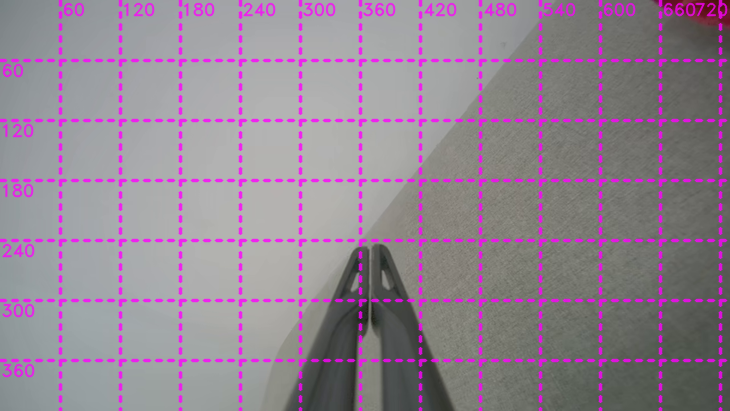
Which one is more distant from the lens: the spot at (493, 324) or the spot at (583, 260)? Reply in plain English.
Probably the spot at (493, 324).
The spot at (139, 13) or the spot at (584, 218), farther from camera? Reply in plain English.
The spot at (139, 13), it's more distant.
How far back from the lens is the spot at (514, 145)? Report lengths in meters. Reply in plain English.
0.249 m or so.
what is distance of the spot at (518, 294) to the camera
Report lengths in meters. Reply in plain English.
0.183 m, roughly.
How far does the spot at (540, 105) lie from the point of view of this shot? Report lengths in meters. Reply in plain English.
I'd estimate 0.244 m.
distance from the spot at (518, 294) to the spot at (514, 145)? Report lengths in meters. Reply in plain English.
Somewhere around 0.133 m.
